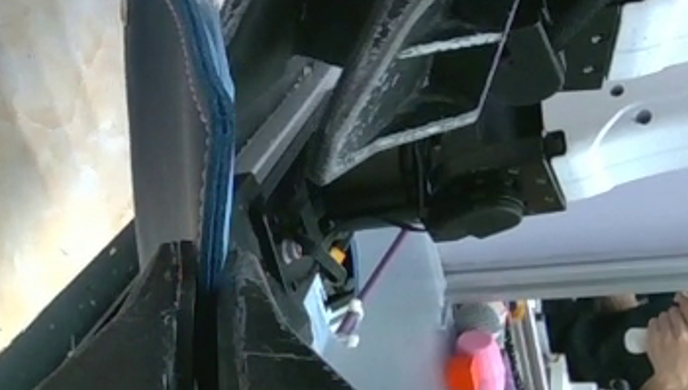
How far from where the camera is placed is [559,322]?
1616mm

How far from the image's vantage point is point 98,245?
313mm

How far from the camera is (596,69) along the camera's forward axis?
37.0 cm

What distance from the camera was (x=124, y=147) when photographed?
1.104 feet

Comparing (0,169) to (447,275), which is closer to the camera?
(0,169)

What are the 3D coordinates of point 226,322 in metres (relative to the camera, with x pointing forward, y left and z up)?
(0.105, 0.015, -0.016)

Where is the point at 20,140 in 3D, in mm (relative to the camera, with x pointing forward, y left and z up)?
(273, 109, 18)

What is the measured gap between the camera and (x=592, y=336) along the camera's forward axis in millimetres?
1581

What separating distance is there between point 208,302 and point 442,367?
75.9cm

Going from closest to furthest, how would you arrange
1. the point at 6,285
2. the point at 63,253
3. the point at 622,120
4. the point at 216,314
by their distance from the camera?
the point at 216,314 → the point at 6,285 → the point at 63,253 → the point at 622,120

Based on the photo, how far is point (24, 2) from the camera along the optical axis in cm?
28.3

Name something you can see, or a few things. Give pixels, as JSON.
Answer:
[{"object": "blue stitched cover", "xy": [167, 85]}]

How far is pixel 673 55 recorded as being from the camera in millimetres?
371

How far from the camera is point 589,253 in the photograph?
2.889 feet

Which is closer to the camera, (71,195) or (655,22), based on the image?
(71,195)

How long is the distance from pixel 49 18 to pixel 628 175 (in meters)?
0.31

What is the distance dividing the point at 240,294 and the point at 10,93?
0.620 feet

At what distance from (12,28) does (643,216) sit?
0.69m
